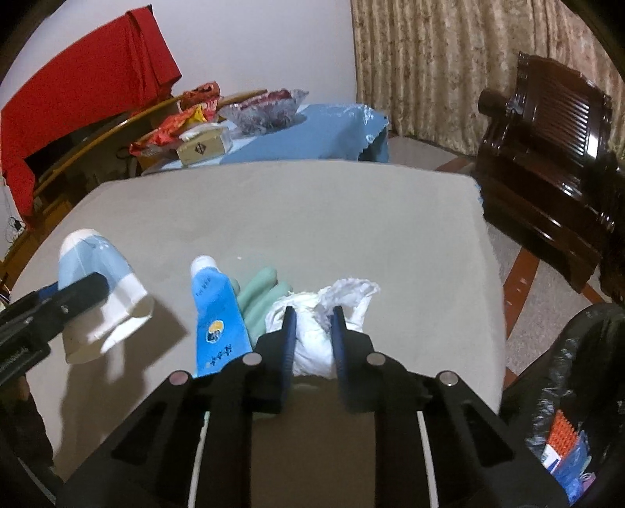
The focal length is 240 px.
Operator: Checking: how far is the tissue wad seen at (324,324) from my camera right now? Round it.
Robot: That's 12cm.
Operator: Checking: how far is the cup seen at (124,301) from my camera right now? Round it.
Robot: That's 12cm.
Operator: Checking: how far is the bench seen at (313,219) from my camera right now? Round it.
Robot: That's 26cm.
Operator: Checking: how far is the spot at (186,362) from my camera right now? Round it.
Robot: That's 16cm.
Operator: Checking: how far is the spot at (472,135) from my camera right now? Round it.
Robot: That's 137cm.
